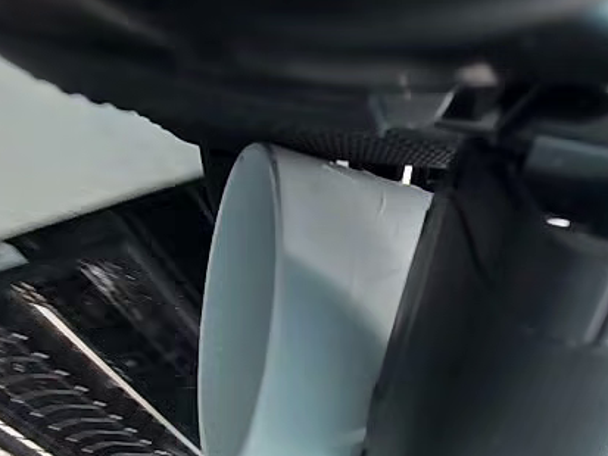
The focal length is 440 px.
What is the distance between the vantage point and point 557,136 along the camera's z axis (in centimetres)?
5.0

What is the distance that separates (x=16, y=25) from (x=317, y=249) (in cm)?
5.6

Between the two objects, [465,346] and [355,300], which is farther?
[355,300]

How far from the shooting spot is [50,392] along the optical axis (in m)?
0.42

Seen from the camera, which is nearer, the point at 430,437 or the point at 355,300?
the point at 430,437

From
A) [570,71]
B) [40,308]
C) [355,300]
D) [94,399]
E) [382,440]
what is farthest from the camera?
[94,399]

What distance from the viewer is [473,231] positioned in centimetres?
5.5

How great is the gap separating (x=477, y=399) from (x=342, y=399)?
0.136ft

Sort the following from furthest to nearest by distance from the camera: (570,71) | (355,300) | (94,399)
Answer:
(94,399), (355,300), (570,71)

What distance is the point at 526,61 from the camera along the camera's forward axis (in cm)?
4.7

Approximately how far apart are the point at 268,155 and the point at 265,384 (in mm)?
52

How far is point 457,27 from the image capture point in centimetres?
4.5

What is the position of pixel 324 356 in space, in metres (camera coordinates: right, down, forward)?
(0.004, 0.027, 0.091)

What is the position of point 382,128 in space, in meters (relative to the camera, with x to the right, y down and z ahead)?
(0.010, -0.013, 0.059)

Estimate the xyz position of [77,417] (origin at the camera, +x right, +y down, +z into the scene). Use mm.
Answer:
(-209, 179, 444)

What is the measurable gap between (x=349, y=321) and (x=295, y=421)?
2.3 cm

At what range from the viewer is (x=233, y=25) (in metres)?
0.05

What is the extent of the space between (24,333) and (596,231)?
416mm

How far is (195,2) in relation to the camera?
0.165ft

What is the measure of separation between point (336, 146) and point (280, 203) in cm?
1.8

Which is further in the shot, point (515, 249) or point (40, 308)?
point (40, 308)

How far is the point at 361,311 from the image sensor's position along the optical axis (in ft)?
0.31

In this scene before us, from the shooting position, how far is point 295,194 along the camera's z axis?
99 mm
